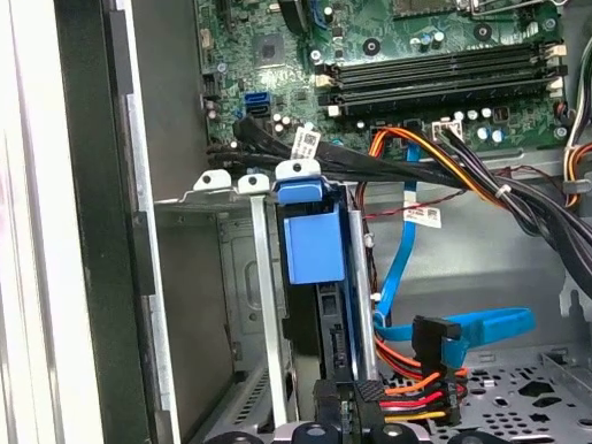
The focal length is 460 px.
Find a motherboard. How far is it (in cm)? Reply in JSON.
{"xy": [344, 41], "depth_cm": 31.7}
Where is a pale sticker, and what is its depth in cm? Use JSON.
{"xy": [305, 139], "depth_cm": 24.6}
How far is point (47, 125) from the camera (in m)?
0.361
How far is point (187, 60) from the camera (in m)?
0.296
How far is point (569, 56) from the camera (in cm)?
31.0
